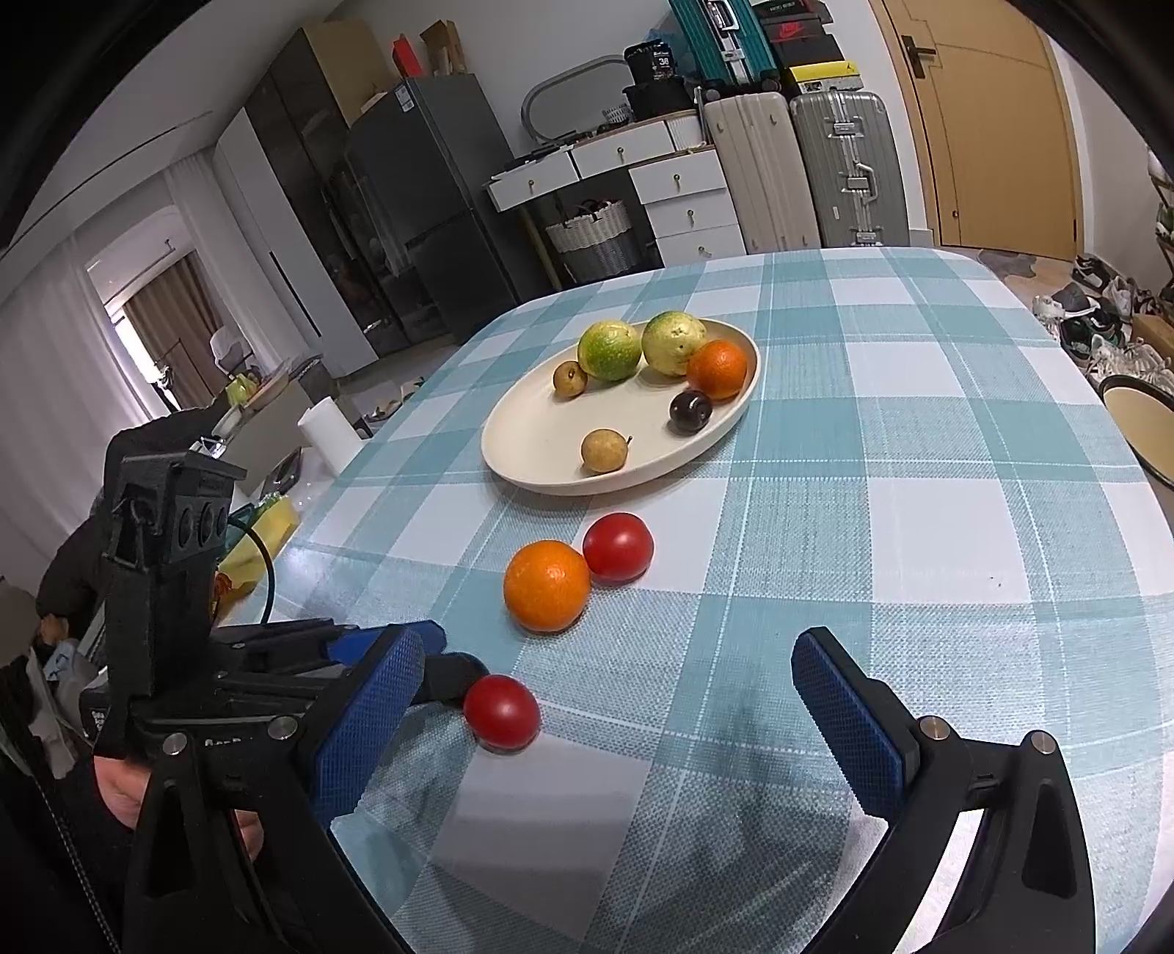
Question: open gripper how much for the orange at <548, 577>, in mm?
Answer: 37 millimetres.

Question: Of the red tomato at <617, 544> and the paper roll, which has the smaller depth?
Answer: The red tomato.

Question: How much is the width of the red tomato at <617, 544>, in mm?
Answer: 31 millimetres.

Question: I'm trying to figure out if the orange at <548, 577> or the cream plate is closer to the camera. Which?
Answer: The orange.

